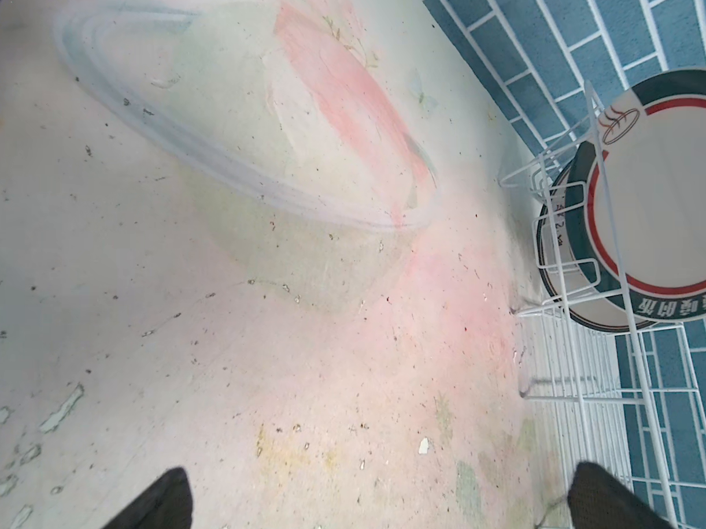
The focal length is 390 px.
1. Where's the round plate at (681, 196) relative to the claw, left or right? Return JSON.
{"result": "right"}
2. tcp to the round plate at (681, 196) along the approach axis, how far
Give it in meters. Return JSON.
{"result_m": 0.253}
